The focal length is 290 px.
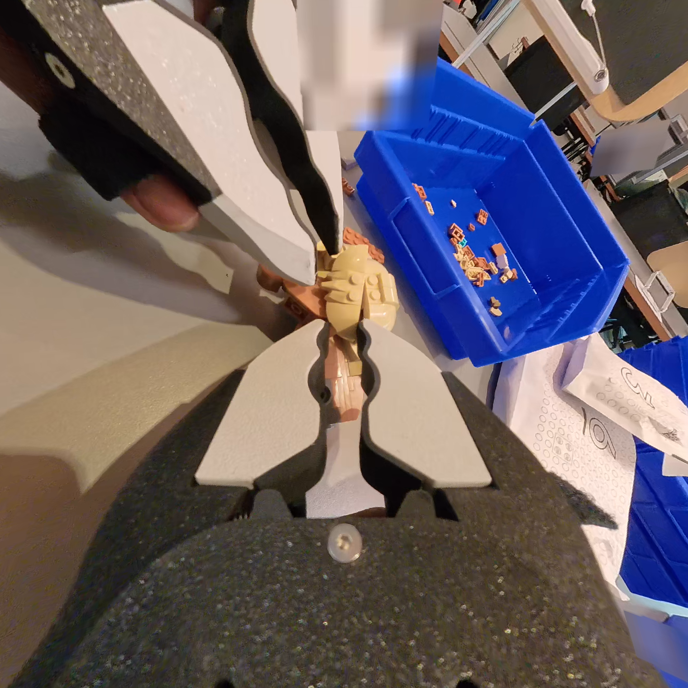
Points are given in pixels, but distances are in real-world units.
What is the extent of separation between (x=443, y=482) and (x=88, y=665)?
0.062 m

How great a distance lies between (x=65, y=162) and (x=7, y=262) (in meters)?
0.062

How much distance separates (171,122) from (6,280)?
0.346 feet

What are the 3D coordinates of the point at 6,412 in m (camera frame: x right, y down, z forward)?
(-0.122, 0.025, 0.104)

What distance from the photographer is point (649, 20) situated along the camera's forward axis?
1.132 ft

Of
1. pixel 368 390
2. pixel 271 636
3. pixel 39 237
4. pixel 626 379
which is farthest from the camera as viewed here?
pixel 626 379

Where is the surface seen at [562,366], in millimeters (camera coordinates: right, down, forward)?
(223, 23, 295)

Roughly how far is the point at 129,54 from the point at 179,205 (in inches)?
1.39

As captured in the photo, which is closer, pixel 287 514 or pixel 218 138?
pixel 287 514

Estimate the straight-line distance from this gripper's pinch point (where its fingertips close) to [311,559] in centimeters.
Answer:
10.7

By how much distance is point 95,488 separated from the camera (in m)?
0.110

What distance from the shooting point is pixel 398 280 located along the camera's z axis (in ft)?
0.847

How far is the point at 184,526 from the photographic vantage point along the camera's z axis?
5.5 cm

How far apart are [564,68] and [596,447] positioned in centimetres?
259.7

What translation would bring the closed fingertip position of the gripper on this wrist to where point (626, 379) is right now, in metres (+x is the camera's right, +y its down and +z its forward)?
(0.266, 0.043, 0.127)

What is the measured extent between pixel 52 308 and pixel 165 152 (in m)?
0.096

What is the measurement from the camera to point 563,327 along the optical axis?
0.207m

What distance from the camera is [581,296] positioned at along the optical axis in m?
0.273

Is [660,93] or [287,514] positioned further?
[660,93]

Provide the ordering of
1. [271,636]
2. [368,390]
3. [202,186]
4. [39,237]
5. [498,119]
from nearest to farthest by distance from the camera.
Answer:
[271,636] → [202,186] → [368,390] → [39,237] → [498,119]

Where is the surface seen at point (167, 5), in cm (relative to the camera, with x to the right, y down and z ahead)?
(-4.4, -8.4, 7.2)

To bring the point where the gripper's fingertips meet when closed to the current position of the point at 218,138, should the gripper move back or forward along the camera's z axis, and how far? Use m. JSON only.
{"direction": "back", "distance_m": 0.059}

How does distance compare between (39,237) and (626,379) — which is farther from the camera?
(626,379)

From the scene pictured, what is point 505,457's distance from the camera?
69mm

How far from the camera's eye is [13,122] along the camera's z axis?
0.138 metres

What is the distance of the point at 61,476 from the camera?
10.6 centimetres

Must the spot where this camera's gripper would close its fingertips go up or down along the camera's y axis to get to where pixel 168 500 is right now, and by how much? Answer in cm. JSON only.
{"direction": "down", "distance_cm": 4.1}
